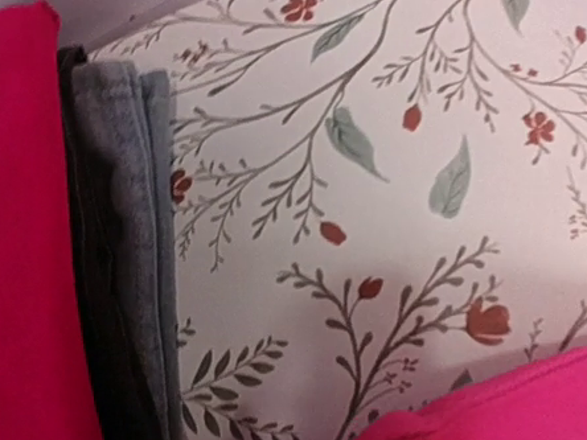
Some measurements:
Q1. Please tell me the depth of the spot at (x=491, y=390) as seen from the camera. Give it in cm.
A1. The spot at (x=491, y=390) sits 11.4 cm from the camera.

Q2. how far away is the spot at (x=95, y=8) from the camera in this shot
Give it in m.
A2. The camera sees the spot at (x=95, y=8) at a depth of 0.198 m.

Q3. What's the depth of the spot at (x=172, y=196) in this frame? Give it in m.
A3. The spot at (x=172, y=196) is at a depth of 0.174 m.

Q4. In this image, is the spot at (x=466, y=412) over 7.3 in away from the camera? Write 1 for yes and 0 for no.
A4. 0

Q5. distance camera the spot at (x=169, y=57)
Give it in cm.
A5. The spot at (x=169, y=57) is at a depth of 18.9 cm.

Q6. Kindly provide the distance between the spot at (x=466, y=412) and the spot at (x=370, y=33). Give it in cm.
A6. Measured in 3D, the distance from the spot at (x=466, y=412) to the spot at (x=370, y=33) is 14.3 cm.

